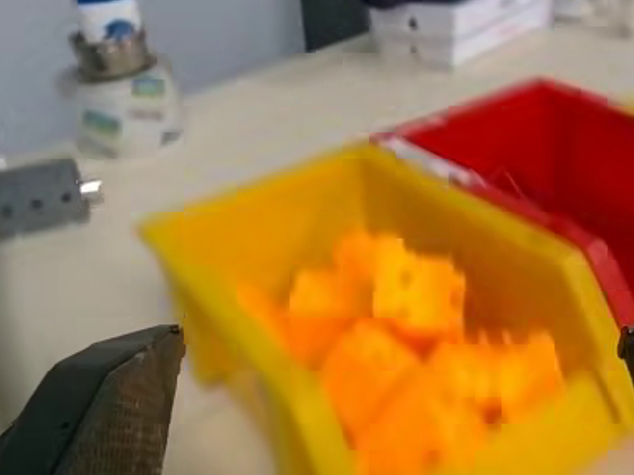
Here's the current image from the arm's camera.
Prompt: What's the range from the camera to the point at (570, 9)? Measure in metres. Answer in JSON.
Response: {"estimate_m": 0.714}

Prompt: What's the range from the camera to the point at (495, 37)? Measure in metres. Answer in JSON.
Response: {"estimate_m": 0.655}

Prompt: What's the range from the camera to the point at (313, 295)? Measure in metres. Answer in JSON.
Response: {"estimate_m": 0.293}

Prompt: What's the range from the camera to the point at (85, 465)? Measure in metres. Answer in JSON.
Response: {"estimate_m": 0.066}

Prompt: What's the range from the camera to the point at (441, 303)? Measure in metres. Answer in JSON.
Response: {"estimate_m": 0.254}

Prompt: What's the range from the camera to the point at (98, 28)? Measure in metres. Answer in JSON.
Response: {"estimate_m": 0.519}

